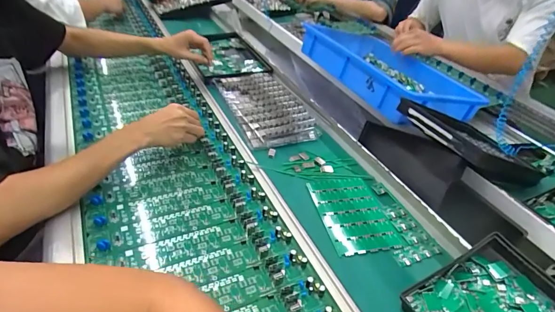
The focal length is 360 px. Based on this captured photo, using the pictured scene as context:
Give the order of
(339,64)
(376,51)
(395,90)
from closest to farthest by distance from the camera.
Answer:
(395,90) → (339,64) → (376,51)

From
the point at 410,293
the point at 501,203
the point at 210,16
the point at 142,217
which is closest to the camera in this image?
the point at 410,293

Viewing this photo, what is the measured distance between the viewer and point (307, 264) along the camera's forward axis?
522 millimetres

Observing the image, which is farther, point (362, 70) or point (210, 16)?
point (210, 16)

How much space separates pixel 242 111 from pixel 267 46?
923 millimetres

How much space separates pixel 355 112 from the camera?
3.689 ft

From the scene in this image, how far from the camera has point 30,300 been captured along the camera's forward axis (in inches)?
9.08

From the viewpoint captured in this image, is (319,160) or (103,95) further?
(103,95)

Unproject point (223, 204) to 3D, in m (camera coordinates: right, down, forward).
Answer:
(-0.094, 0.084, 0.621)

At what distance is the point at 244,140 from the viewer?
760mm

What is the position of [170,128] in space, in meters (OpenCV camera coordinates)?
(-0.197, -0.051, 0.657)

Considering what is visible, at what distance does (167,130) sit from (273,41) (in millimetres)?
1036

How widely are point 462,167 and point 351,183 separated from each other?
0.685 ft

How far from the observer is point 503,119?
3.457 ft

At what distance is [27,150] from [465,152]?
823 mm

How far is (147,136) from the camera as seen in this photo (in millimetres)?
638

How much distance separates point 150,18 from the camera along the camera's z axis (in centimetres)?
147.0

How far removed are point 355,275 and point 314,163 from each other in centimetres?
26.1

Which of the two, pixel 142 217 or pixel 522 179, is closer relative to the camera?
pixel 142 217

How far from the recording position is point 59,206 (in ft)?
1.779

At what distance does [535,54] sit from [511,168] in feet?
2.233

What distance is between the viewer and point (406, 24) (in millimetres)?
1191

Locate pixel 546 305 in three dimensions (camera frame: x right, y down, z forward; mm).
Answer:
(327, 182, 432)
